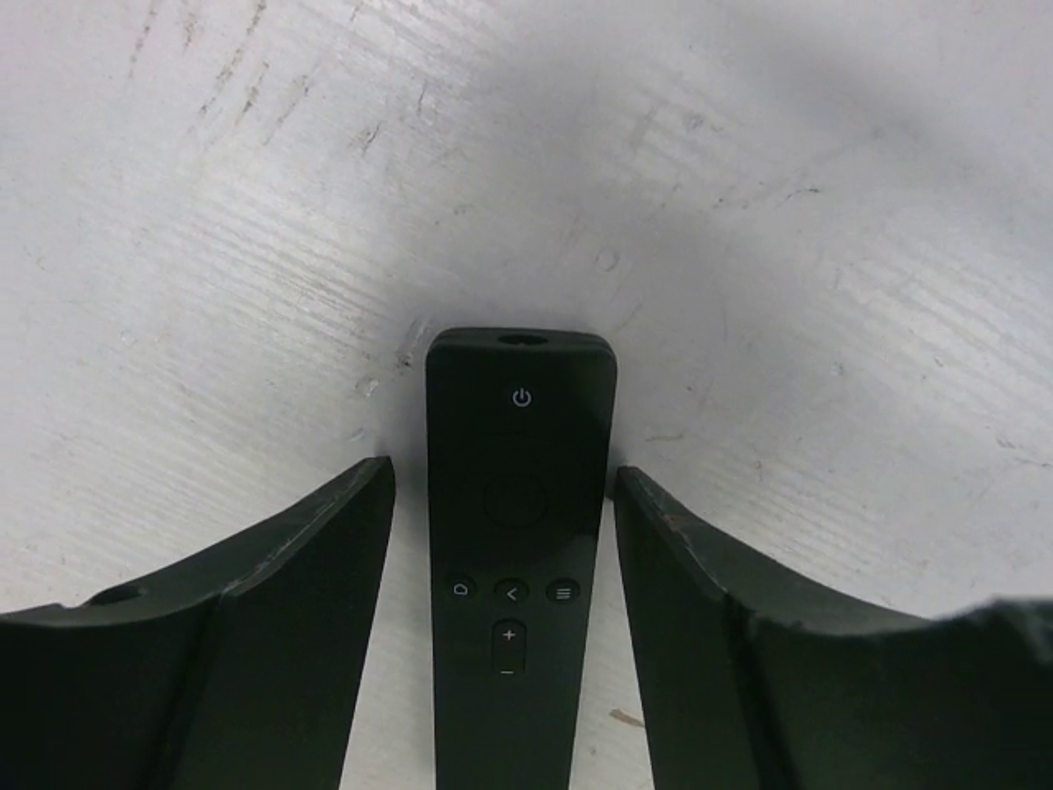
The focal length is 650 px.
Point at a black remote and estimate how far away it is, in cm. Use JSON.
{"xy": [520, 402], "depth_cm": 13.0}
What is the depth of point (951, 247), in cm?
12.8
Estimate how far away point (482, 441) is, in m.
0.134
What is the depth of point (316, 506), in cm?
11.2
